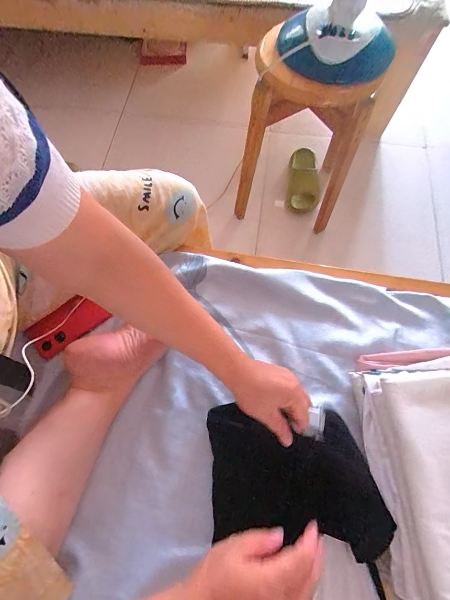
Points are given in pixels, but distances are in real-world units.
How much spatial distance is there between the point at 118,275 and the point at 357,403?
1.250 feet

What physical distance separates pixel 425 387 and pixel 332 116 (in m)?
0.66

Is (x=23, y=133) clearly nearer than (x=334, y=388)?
Yes

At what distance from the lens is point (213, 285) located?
0.52 meters

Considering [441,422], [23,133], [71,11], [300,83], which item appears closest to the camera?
[23,133]

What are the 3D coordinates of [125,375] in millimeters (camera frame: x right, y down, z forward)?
(-143, 109, 427)

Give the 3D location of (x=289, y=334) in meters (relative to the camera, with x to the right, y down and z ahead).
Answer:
(0.106, 0.057, 0.490)

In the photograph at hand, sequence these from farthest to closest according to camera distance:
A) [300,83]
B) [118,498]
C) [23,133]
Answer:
[300,83]
[118,498]
[23,133]

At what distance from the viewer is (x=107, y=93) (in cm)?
136.5

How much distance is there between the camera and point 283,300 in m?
0.51

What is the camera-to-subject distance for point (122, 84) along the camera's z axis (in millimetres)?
1335

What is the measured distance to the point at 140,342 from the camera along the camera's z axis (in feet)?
1.41

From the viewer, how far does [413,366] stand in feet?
1.49

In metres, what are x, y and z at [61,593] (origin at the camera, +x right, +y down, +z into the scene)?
(-0.192, 0.345, 0.350)

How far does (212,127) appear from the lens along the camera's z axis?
1303mm

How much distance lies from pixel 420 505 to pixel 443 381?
0.15 meters

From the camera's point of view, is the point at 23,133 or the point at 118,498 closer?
the point at 23,133

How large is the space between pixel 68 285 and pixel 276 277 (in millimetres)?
328

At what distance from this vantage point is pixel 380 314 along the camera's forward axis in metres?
0.51

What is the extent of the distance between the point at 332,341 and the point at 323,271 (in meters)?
0.13

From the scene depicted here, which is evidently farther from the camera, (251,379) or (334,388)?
(334,388)

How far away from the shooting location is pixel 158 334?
34.1cm

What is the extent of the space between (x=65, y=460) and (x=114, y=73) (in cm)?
154.6
